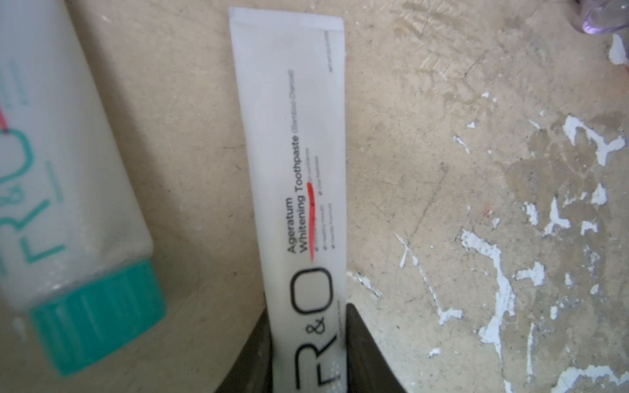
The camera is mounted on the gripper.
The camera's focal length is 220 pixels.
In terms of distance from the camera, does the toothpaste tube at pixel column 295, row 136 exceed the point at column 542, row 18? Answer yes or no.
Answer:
No
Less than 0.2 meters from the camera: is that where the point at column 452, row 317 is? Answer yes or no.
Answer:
Yes
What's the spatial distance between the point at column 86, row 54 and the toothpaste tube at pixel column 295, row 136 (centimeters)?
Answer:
8.5 centimeters
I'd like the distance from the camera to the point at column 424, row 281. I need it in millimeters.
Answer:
117 millimeters
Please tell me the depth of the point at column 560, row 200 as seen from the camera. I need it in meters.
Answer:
0.141 meters
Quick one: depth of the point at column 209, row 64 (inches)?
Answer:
3.7 inches
